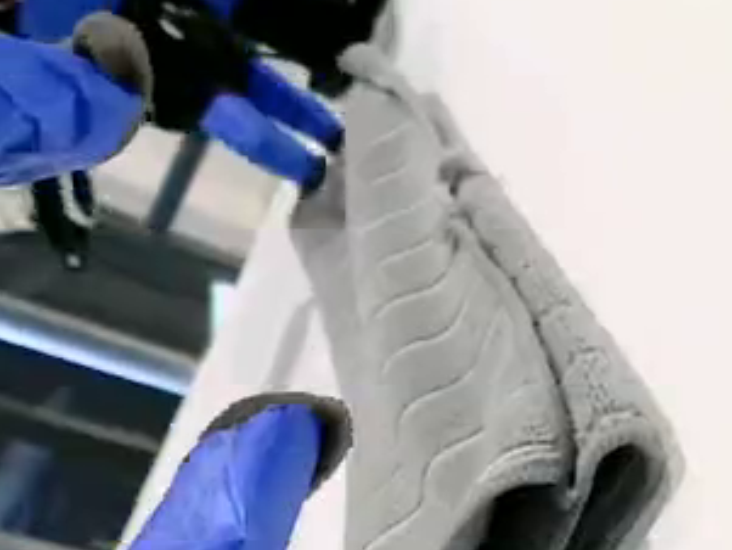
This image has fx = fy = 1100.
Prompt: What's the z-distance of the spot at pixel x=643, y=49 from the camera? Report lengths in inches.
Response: 11.4

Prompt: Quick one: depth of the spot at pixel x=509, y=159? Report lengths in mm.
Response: 351

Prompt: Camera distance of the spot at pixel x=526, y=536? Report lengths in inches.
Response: 8.2

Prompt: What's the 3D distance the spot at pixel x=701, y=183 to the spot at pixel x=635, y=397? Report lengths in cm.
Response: 5.3

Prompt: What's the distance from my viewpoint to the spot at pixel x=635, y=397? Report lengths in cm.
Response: 21.6

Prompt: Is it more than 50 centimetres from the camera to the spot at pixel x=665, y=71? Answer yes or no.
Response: No

